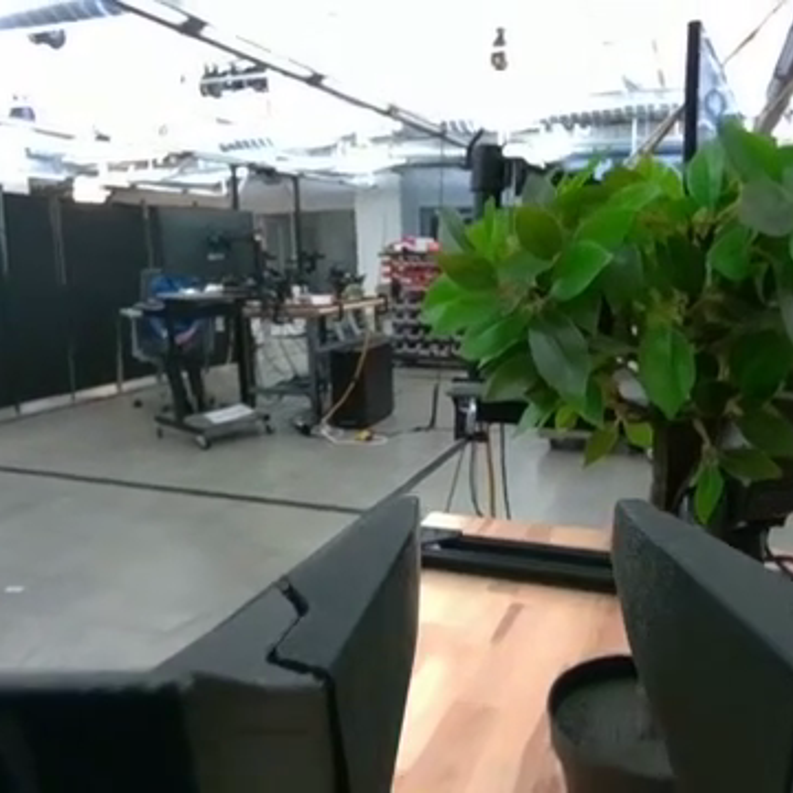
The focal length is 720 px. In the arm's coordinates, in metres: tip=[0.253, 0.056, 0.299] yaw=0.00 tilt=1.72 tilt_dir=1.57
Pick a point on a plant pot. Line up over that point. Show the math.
Plant pot: pixel (606, 741)
Spot straight below the gripper: below the picture
Error right in the picture: about 0.082 m
Error up in the picture: about 0.298 m
Picture right, in the arm's axes = (cos(yaw), sin(yaw)) = (cos(0.00), sin(0.00)) = (1.000, 0.000)
Picture up, in the arm's axes = (-sin(yaw), cos(yaw)) = (0.000, 1.000)
Move = error right * picture right + error up * picture up = 0.082 * (1.000, 0.000) + 0.298 * (0.000, 1.000) = (0.082, 0.298) m
Target = tip + move = (0.253, 0.056) + (0.082, 0.298) = (0.335, 0.354) m
Distance to move = sqrt(0.082^2 + 0.298^2) = 0.309 m
Lined up already (within 0.02 m)? 0.309 >= 0.02, so no
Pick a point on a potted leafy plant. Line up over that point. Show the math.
Potted leafy plant: pixel (659, 298)
Spot straight below the gripper: below the picture
Error right in the picture: about 0.084 m
Error up in the picture: about 0.224 m
Picture right, in the arm's axes = (cos(yaw), sin(yaw)) = (cos(0.00), sin(0.00)) = (1.000, 0.000)
Picture up, in the arm's axes = (-sin(yaw), cos(yaw)) = (0.000, 1.000)
Move = error right * picture right + error up * picture up = 0.084 * (1.000, 0.000) + 0.224 * (0.000, 1.000) = (0.084, 0.224) m
Target = tip + move = (0.253, 0.056) + (0.084, 0.224) = (0.337, 0.280) m
Distance to move = sqrt(0.084^2 + 0.224^2) = 0.239 m
Lined up already (within 0.02 m)? 0.239 >= 0.02, so no
